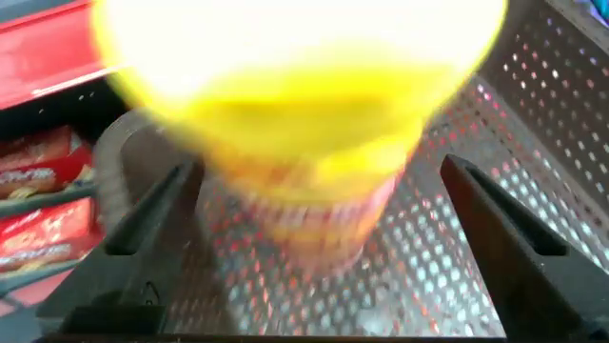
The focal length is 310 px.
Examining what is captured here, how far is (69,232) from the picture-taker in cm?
43.7

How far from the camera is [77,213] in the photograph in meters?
0.45

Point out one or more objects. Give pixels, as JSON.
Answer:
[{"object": "can", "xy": [304, 143]}]

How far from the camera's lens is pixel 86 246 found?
1.506ft

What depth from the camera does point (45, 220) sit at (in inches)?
17.57

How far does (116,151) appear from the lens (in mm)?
214

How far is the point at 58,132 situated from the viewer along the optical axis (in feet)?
1.67
